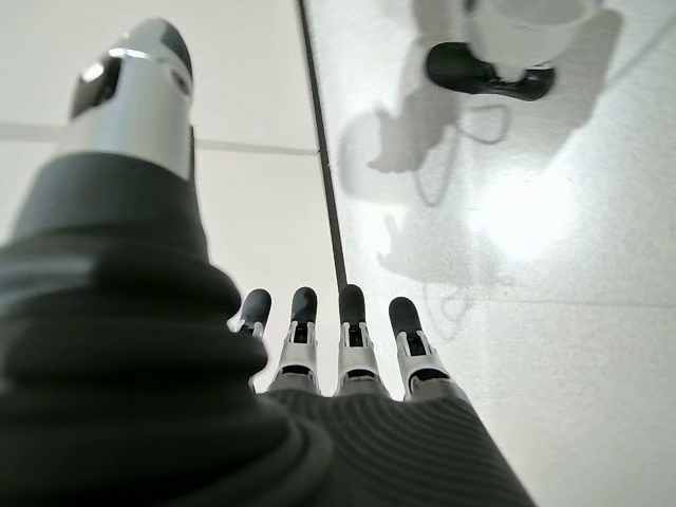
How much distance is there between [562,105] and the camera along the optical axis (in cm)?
49.0

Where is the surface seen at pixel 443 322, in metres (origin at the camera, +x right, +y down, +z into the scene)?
(0.230, 0.158, 0.607)

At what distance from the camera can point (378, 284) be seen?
647mm

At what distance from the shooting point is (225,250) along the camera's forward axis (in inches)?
15.09

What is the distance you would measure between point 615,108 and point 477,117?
16.6 centimetres

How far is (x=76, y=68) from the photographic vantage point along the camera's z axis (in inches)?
9.94

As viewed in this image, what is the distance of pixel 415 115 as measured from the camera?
57.3cm

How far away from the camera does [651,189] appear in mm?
465

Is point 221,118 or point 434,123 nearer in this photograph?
point 221,118

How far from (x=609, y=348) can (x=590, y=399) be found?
0.09m

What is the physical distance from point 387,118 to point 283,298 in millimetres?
361

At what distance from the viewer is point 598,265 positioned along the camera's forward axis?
19.79 inches

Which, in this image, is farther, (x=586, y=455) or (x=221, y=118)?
(x=586, y=455)

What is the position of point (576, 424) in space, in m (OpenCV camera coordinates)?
(0.411, 0.299, 0.543)

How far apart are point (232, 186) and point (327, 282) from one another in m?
0.29

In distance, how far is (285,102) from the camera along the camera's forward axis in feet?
1.67

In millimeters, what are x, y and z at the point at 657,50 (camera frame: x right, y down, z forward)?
(440, -238, 439)

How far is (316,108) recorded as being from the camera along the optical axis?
0.62m

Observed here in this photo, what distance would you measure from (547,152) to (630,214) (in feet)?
0.45

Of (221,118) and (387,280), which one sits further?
(387,280)

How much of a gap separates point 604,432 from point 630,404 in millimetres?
60
